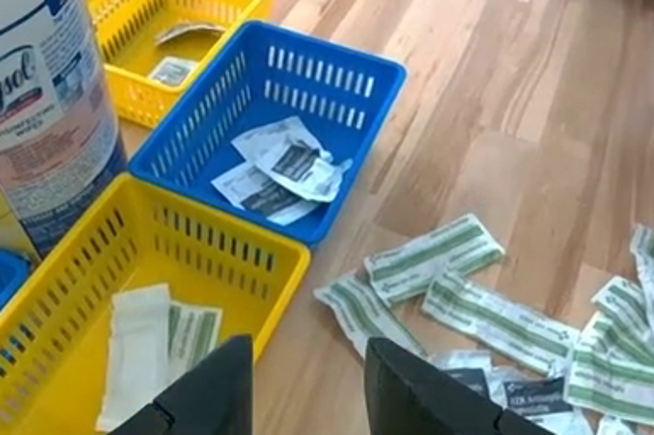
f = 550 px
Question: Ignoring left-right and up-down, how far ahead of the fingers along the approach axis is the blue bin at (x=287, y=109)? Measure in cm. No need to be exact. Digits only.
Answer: 32

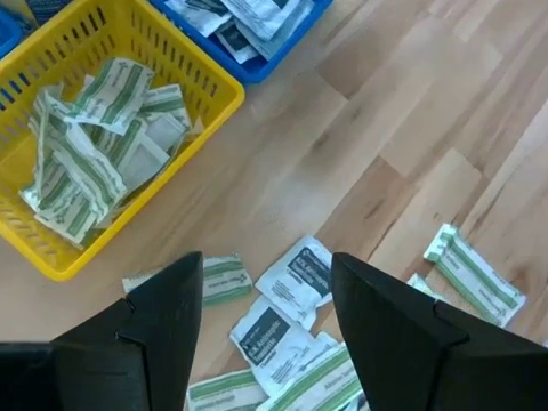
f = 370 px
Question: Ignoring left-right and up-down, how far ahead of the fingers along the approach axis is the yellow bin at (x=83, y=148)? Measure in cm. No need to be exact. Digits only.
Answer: 12

